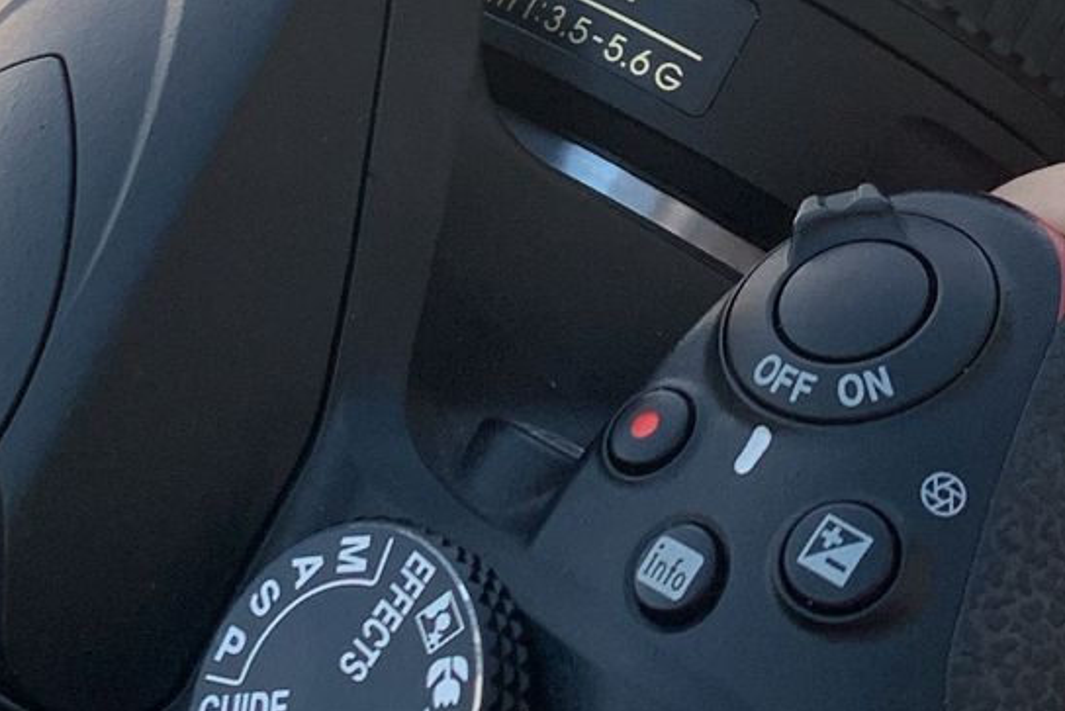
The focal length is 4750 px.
Input: Please report the distance between the lens and the mode dial. (in millimeters) A rough figure will do.
Output: The mode dial sits about 319 millimeters away.
Input: Camera distance of the black dslr camera (millimeters)? A rough figure will do.
Output: I'd estimate 327 millimeters.
Input: At what distance from the camera does point (887, 89) appear (millimeters)? A rough figure will do.
Output: Depth: 366 millimeters.
Input: Are the camera and point (476, 625) separated by more than 100 millimeters?
Output: Yep
